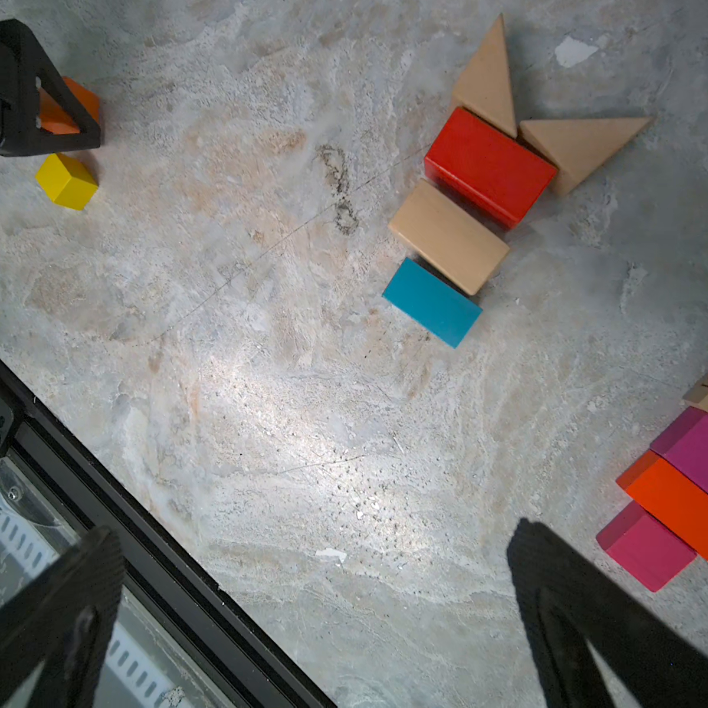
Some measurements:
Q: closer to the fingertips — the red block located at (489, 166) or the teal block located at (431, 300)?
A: The teal block.
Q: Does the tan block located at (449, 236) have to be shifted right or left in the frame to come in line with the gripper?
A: Left.
